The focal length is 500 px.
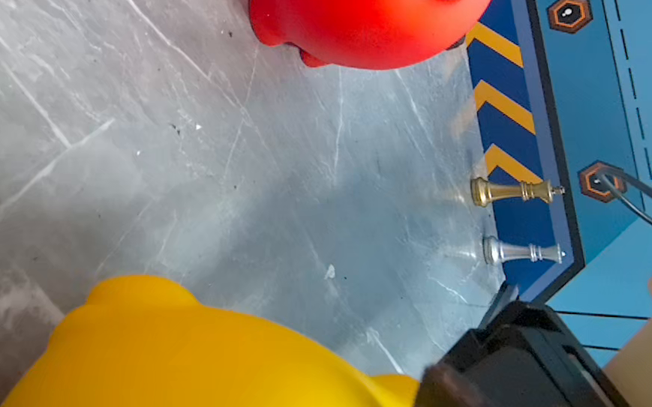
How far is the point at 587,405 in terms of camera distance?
0.187m

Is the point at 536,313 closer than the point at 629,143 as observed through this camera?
Yes

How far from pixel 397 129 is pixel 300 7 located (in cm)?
21.8

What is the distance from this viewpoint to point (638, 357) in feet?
0.661

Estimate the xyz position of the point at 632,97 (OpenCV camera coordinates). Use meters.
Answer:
(0.346, -0.127, 0.719)

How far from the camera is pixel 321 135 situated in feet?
0.985

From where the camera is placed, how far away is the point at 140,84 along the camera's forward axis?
16.7 centimetres

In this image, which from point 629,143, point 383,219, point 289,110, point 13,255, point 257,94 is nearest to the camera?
point 13,255

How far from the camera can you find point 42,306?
0.130 metres

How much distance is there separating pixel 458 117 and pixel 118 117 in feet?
1.642

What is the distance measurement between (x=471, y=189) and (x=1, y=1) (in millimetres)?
565

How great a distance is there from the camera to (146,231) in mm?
168

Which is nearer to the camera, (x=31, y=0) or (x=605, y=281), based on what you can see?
(x=31, y=0)

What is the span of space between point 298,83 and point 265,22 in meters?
0.050

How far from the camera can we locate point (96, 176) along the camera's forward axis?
0.148 meters

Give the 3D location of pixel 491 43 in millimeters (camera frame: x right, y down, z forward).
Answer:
(214, -209, 758)

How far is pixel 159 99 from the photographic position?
176 mm

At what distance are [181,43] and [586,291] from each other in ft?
2.313

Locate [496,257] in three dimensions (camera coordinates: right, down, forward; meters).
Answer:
(0.172, 0.048, 0.646)

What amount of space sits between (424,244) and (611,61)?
0.418 m

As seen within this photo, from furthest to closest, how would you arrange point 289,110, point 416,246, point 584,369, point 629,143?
point 629,143 → point 416,246 → point 289,110 → point 584,369

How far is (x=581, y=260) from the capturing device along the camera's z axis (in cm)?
77.1

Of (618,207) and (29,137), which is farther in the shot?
(618,207)
